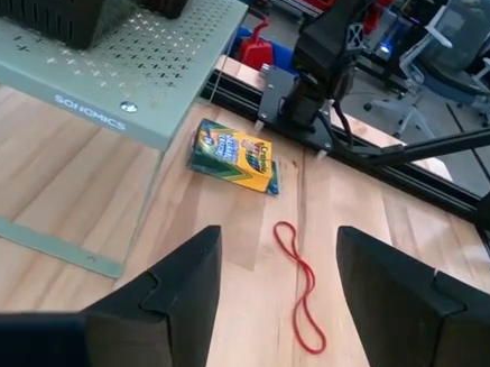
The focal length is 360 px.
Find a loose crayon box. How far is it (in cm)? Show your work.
Location: (237, 159)
Edges: (194, 142), (273, 169)
Size in the image = √((273 - 194)² + (169 - 142)²) = 83 px
Physical size ≈ 10.1 cm
Distance = focal length × physical size / size in the image = 360 × 10.1 / 83 = 43.8 cm
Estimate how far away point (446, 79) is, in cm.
277.8
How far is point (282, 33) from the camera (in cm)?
300.6
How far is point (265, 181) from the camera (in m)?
0.441
